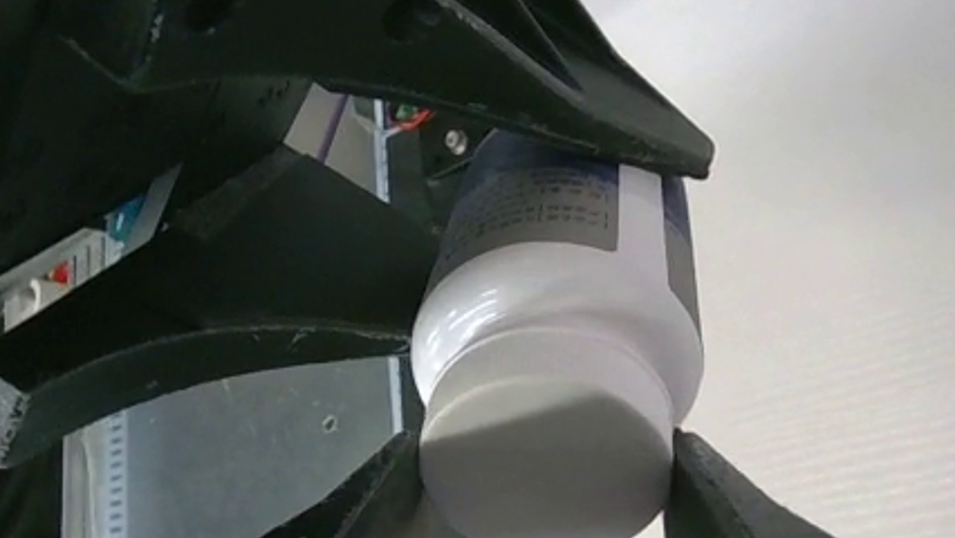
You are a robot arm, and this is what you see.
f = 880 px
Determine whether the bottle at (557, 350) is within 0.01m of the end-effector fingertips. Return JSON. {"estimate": false}
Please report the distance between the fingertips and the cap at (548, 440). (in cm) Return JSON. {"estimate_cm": 2.3}
